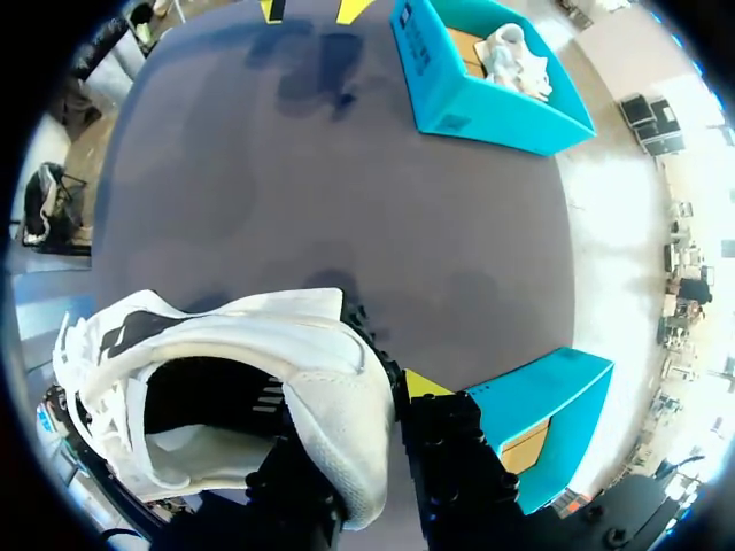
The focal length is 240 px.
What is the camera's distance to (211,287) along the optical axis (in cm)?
26.3

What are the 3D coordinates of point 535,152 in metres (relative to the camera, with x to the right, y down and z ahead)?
(0.298, -0.255, 0.354)

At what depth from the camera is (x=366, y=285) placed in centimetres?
30.8

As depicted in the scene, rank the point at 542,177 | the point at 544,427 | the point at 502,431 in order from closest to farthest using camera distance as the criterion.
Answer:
the point at 502,431 < the point at 542,177 < the point at 544,427

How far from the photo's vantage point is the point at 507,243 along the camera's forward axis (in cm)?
35.3

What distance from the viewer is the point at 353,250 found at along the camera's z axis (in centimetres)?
30.2

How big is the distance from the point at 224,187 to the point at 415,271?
28.9 cm

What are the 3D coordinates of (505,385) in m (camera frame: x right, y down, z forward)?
(0.199, 0.168, 0.333)

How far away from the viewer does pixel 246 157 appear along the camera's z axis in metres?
0.262

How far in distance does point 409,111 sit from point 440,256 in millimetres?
233

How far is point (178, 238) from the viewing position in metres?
0.245

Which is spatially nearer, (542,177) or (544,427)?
(542,177)

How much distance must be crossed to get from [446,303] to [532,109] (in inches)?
12.12

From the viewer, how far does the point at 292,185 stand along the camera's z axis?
280 millimetres

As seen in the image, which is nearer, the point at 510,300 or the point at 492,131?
the point at 492,131

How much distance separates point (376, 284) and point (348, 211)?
0.327ft

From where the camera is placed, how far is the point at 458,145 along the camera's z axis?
0.327 m
